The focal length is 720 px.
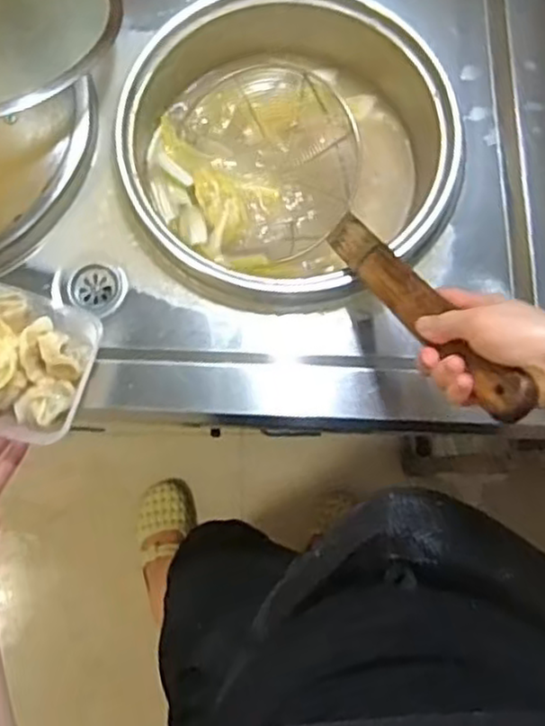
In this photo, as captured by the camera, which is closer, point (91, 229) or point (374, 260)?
point (374, 260)

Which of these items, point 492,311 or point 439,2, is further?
point 439,2

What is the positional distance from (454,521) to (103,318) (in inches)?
13.47

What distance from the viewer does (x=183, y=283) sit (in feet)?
2.19

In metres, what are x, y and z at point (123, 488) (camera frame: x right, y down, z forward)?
(-0.286, 0.224, 1.418)

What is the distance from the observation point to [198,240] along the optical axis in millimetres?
734

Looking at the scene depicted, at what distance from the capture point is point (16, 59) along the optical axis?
0.58 m

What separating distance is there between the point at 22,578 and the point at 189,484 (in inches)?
13.05

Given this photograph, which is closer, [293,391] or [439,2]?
[293,391]

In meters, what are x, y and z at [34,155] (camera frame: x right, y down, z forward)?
(-0.227, -0.199, 0.646)

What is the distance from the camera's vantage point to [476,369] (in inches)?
18.99

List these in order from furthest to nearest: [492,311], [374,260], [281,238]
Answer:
[281,238], [374,260], [492,311]

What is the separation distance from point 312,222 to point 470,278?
17.8cm

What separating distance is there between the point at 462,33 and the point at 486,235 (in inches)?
8.80

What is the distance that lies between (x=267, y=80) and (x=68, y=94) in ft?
0.81

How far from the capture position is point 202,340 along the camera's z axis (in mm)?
671

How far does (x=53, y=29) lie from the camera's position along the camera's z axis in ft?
1.97

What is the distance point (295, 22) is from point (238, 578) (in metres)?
0.58

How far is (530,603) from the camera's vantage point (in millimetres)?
526

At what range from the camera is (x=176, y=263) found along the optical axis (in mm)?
666

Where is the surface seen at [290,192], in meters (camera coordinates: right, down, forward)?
(0.020, -0.189, 0.762)

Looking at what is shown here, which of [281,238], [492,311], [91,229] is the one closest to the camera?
[492,311]

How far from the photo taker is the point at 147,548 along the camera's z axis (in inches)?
51.90
